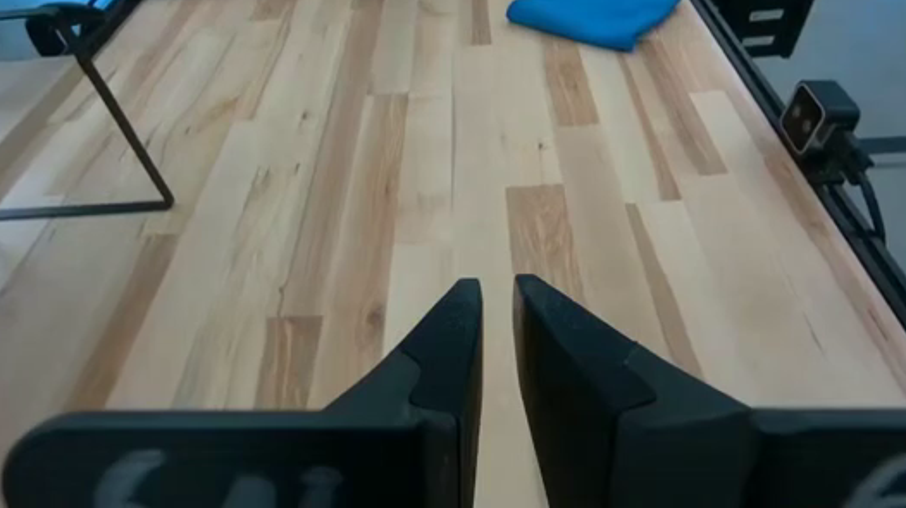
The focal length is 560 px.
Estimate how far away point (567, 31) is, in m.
0.621
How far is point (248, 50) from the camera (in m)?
0.676
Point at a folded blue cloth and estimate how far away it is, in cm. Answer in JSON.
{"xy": [595, 9], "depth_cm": 64.0}
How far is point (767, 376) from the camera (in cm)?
33.3
